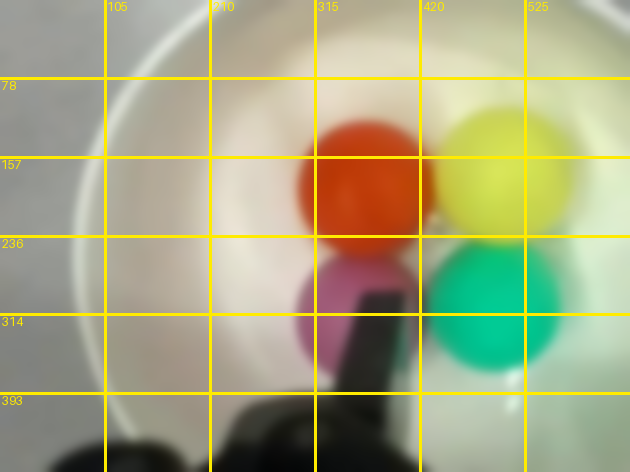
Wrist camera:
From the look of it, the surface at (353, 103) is 31.6 centimetres from the camera.
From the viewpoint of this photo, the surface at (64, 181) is 36.3 centimetres away.
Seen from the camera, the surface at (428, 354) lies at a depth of 33.6 centimetres.
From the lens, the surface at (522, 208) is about 28.9 centimetres away.
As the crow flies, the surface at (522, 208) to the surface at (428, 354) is 6.9 centimetres.
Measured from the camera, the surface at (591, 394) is 31.7 centimetres away.
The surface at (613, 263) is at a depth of 31.5 centimetres.
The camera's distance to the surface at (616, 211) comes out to 31.0 centimetres.
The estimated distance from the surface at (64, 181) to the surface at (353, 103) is 10.5 centimetres.
